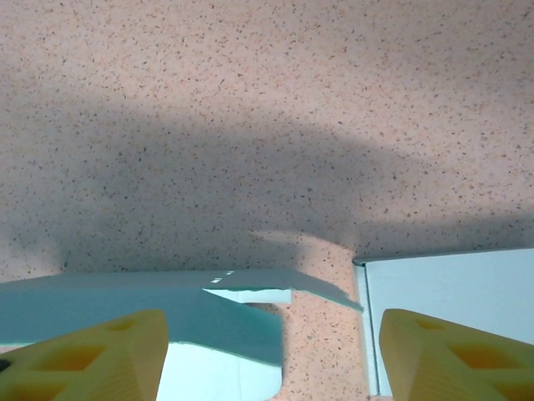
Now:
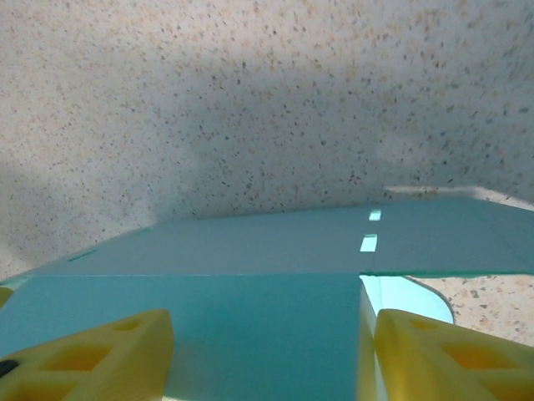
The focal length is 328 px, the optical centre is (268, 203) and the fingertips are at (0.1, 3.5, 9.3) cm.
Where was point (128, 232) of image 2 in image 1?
[18, 272]
